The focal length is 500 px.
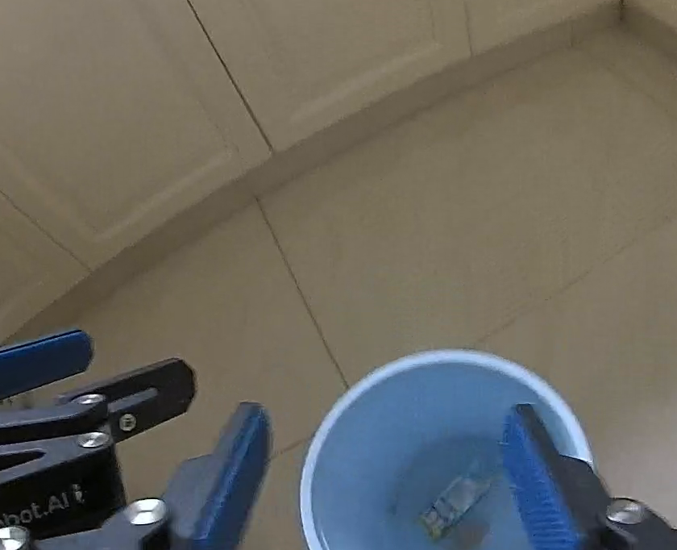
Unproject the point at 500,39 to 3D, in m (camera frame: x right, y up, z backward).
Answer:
(0.304, 0.459, -0.856)

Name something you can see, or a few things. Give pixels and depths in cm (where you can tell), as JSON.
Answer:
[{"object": "milk carton", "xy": [456, 501], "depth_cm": 46.7}, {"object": "light blue bucket", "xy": [442, 357]}]

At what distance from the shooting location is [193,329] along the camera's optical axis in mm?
800

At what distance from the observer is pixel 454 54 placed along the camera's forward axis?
2.798 ft

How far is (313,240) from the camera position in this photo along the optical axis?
2.687 feet

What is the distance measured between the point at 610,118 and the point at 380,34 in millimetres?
435

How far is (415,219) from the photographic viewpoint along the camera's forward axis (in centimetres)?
78.4

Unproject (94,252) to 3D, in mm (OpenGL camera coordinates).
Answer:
(-466, 44, -873)

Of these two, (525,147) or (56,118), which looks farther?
(525,147)

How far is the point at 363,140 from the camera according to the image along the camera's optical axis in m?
0.906

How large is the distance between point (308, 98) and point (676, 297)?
0.665 m

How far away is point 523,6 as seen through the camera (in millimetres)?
807

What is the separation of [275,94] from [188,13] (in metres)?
0.213

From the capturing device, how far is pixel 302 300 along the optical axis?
2.519 feet

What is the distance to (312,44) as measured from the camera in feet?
2.439

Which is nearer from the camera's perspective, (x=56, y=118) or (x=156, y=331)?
(x=56, y=118)

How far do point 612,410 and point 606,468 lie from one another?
7.8 cm
